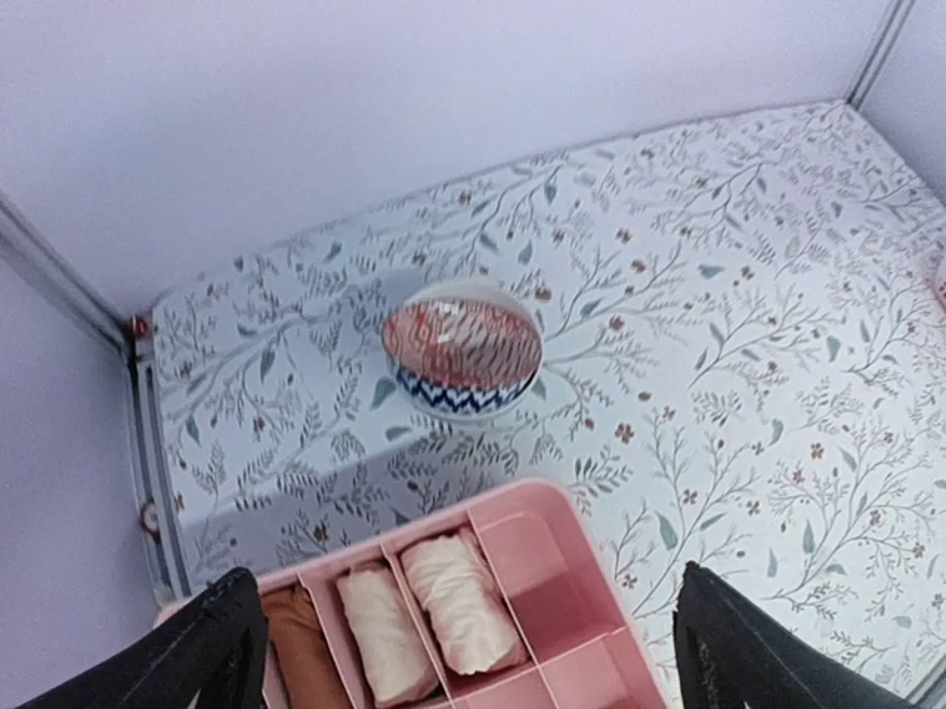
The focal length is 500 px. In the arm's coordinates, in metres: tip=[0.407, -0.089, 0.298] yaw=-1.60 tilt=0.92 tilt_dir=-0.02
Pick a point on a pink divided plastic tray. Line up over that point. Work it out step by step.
Pink divided plastic tray: at (589, 663)
Going straight down, the gripper lands at: (479, 593)
Offset right in the image ≈ 0.081 m
Offset up in the image ≈ -0.058 m
Image right, in the arm's axes = (cos(yaw), sin(yaw)) = (cos(-1.60), sin(-1.60)) = (-0.029, -1.000)
Image up, in the arm's axes = (-sin(yaw), cos(yaw)) = (1.000, -0.029)
Move = offset right × image right + offset up × image up = 0.081 × (-0.029, -1.000) + (-0.058) × (1.000, -0.029) = (-0.060, -0.079) m
Goal = tip + move = (0.407, -0.089) + (-0.060, -0.079) = (0.347, -0.168) m
Length of the move = √((-0.060)² + (-0.079)²) = 0.099 m
Lined up before moving (within 0.02 m)? 0.099 ≥ 0.02, so no
